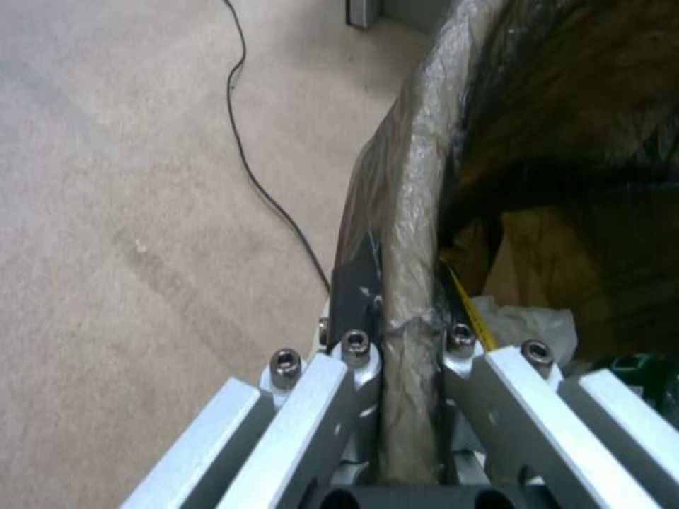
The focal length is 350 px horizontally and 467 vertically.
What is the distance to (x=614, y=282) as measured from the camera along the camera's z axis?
225 mm

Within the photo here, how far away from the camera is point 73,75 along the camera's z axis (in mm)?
867

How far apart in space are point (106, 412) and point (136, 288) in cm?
15.3

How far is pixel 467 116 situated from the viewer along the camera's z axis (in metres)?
0.12

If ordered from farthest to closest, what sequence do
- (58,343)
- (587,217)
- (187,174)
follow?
(187,174), (58,343), (587,217)

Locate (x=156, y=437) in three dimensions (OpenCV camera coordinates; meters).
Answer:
(-0.238, 0.173, 0.446)

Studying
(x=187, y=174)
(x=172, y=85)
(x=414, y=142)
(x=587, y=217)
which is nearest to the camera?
(x=414, y=142)

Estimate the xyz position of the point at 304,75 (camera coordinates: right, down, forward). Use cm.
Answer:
(-8.8, -34.0, 85.3)

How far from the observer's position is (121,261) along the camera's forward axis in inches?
22.90

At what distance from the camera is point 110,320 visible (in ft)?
1.73

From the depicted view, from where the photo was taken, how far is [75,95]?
2.706 ft

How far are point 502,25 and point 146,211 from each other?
66.5 cm

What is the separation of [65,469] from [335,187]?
507 mm

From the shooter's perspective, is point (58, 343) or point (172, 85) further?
point (172, 85)

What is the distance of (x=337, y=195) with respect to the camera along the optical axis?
0.65m

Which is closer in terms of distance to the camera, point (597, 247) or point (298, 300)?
point (597, 247)

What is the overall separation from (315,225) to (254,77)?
413 millimetres

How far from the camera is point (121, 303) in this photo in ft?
1.78

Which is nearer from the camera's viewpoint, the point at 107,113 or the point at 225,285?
the point at 225,285

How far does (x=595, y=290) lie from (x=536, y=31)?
166 millimetres

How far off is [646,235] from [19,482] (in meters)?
0.65

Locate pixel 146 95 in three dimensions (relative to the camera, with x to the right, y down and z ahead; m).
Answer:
(-0.465, -0.297, 0.823)

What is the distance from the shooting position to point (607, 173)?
0.671 feet
